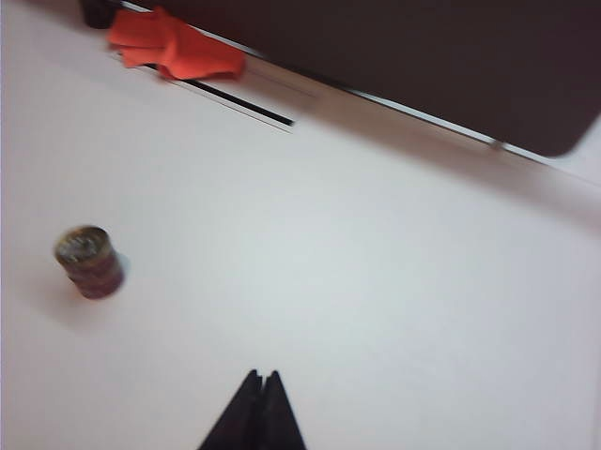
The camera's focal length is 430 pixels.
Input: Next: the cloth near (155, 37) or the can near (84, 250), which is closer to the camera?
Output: the can
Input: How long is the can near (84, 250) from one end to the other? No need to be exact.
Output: 9 cm
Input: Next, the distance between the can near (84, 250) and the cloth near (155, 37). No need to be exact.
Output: 54 cm
